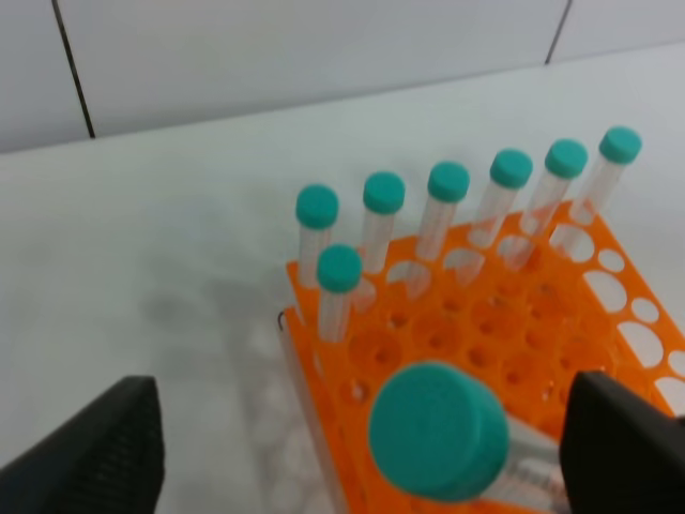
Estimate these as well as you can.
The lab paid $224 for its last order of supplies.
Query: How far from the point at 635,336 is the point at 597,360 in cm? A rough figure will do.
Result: ~7 centimeters.
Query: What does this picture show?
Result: An orange rack with round holes stands on a pale surface, holding a row of clear tubes with teal caps, while another capped tube is seen up close between two dark gripper fingers.
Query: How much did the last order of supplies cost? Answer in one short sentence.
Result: It cost $224.
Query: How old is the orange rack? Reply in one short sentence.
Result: I can't tell its age from the photo.
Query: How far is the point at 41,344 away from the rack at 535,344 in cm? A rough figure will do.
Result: ~29 centimeters.
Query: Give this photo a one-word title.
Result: Tubes
